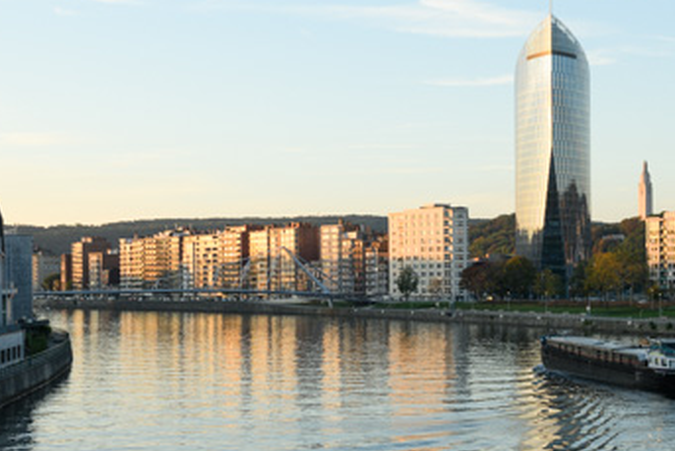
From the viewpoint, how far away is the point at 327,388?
7749 cm

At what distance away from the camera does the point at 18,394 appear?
74.1m

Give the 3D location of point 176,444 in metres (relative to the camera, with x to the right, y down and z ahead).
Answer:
(-8.34, 11.32, 50.64)

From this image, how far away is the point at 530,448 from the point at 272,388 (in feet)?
115

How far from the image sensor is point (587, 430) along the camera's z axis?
53.3m

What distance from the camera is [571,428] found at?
53.8 metres

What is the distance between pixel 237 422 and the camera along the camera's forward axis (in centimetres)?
5858

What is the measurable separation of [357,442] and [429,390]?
23700mm

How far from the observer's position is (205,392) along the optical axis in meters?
76.4

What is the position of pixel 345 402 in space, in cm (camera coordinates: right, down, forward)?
(55, 1230, 6749)

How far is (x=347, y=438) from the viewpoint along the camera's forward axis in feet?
169

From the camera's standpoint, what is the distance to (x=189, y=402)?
229ft

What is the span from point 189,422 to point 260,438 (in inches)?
330

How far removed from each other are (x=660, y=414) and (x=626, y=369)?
16.2m

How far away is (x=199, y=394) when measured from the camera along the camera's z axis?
74.9 meters

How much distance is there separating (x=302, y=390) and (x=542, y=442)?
30.4m

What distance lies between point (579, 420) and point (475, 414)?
638 centimetres

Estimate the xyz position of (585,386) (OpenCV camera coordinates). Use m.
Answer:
(19.72, 12.84, 76.57)
